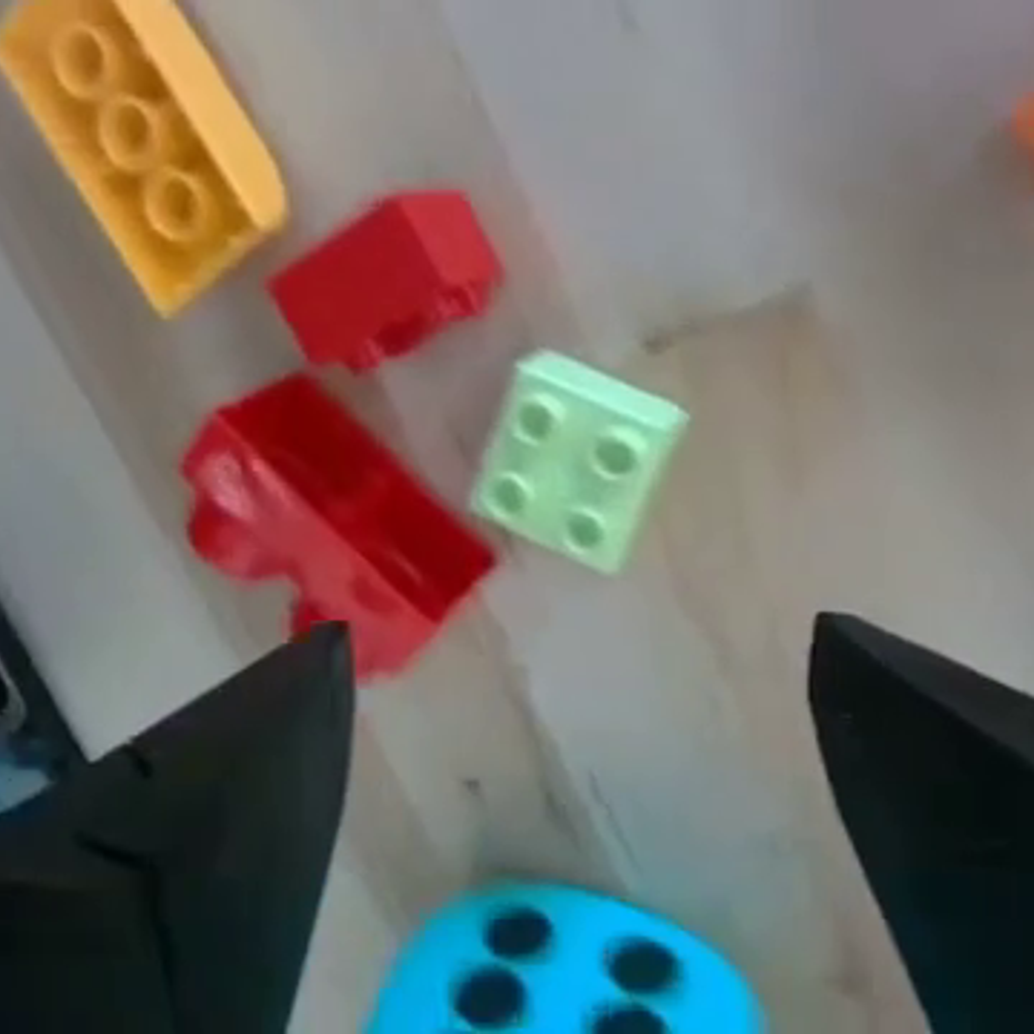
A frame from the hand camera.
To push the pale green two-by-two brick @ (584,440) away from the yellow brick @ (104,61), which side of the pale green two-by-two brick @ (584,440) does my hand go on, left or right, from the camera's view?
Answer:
Left.
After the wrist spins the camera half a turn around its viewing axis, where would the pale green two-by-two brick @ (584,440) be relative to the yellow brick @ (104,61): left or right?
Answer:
Left.
